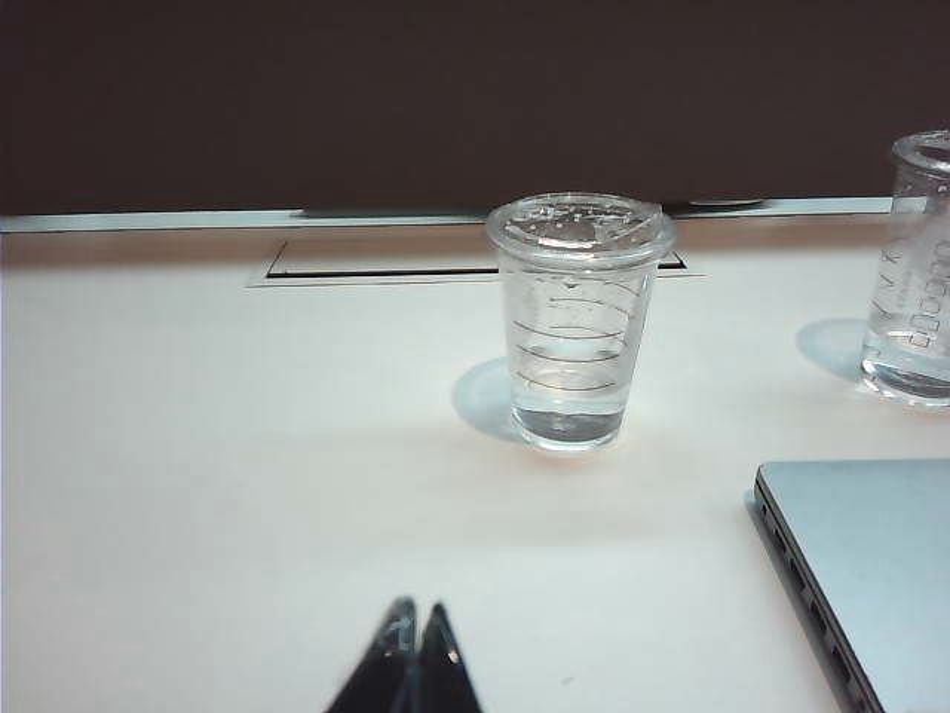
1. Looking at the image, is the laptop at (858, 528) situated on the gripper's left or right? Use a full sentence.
Compared with the jaws, the laptop at (858, 528) is off to the right.
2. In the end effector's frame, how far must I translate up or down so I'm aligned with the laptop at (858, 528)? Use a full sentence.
The up/down offset of the laptop at (858, 528) from the tool axis, in gripper coordinates, is 13.1 centimeters down.
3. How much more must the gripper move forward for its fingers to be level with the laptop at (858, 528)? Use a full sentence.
The approach-axis offset between the TCP and the laptop at (858, 528) is 16.3 centimeters.
